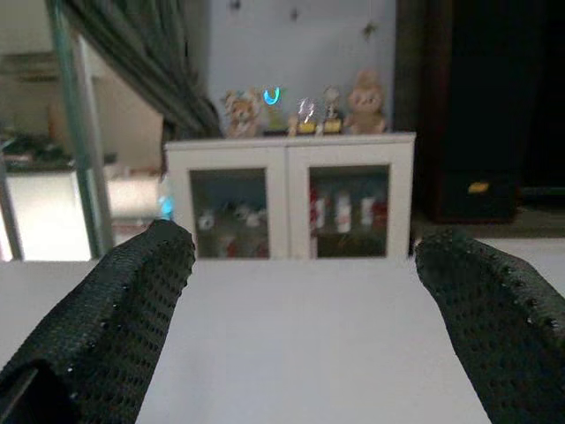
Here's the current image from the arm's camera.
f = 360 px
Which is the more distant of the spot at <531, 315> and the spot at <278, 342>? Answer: The spot at <278, 342>
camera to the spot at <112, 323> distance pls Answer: About 6.1 cm
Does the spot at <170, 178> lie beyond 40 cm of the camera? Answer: Yes
